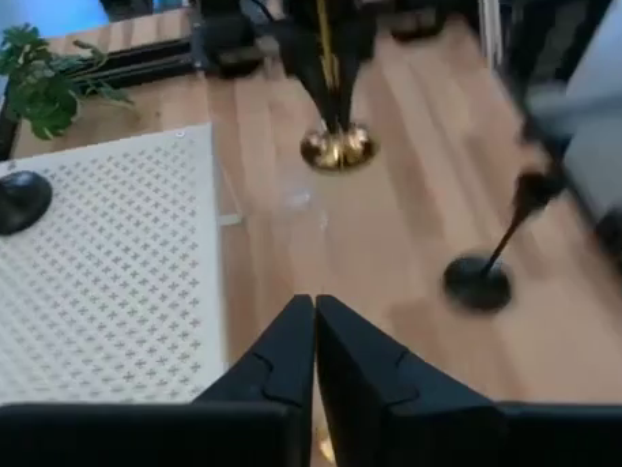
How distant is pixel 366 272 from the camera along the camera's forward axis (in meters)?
0.500

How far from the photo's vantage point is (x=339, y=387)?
81 millimetres

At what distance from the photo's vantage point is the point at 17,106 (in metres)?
0.580

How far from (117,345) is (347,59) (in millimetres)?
273

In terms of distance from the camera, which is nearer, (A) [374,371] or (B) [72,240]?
(A) [374,371]

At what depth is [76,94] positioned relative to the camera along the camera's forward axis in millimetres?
615

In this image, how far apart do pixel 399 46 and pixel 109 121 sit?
47.1 cm

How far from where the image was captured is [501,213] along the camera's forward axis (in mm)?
529

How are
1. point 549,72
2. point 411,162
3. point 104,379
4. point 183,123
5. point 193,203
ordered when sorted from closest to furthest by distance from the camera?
point 104,379 < point 193,203 < point 411,162 < point 183,123 < point 549,72

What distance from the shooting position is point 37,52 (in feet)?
2.020

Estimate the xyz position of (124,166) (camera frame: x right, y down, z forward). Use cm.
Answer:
(-17.7, -6.3, 40.5)

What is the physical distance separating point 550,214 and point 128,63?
677 millimetres

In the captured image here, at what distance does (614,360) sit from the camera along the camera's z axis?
43.3cm

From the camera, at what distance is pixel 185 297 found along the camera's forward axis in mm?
327

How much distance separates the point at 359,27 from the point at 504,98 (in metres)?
0.371

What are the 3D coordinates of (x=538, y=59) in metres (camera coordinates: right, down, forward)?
(0.386, -0.298, 0.788)

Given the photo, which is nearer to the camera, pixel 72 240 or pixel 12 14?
pixel 72 240

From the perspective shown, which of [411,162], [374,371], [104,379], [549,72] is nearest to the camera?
[374,371]

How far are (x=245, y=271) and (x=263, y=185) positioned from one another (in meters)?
0.127

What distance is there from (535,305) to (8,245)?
508 millimetres

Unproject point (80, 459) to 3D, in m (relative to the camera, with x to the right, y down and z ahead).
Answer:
(-0.019, 0.019, 0.034)

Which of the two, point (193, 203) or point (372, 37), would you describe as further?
point (193, 203)

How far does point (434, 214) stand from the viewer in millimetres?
535
